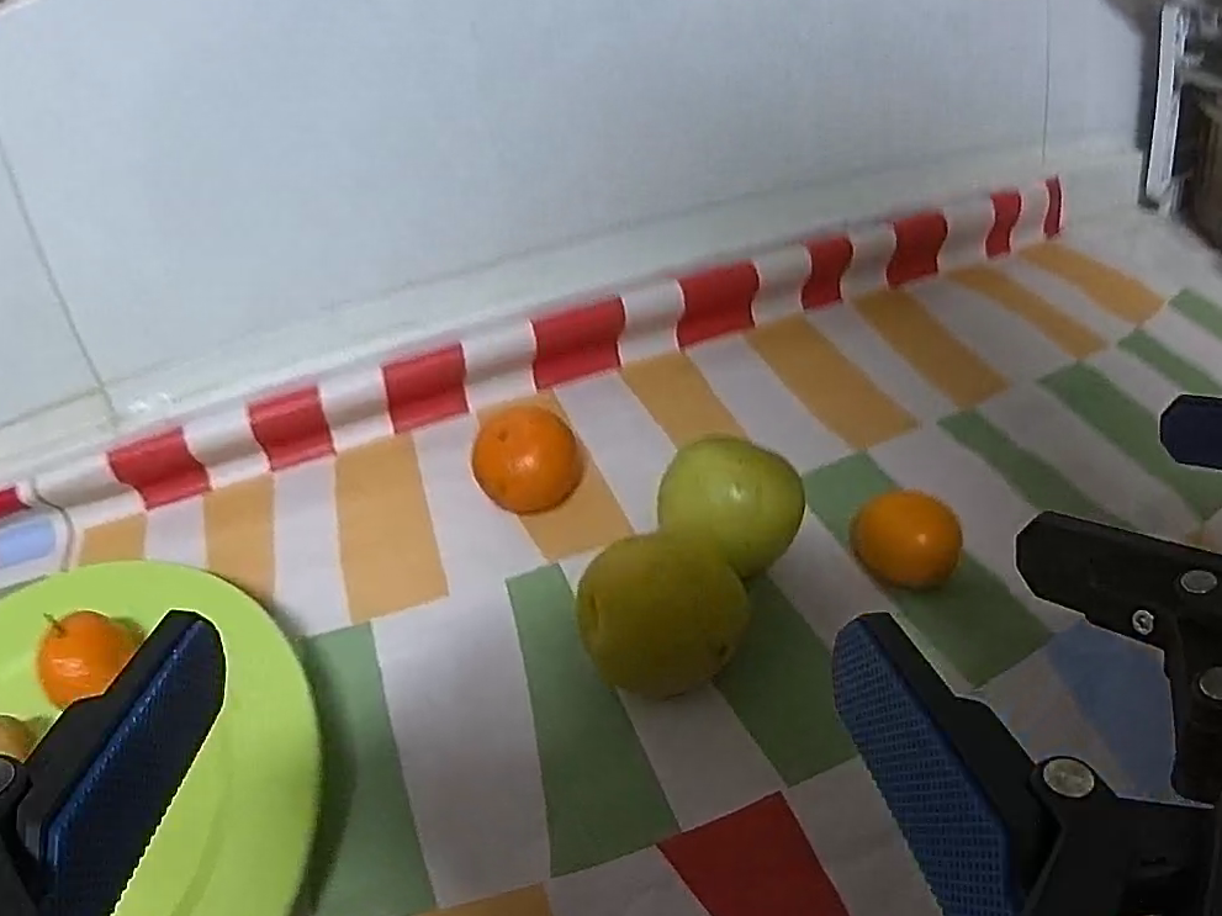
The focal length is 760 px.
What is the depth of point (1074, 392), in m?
0.29
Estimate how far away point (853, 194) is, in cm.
38.3
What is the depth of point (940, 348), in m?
0.34
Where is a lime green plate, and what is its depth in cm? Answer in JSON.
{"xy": [211, 900], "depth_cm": 16.7}
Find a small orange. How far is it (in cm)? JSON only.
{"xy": [525, 460], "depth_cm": 28.4}
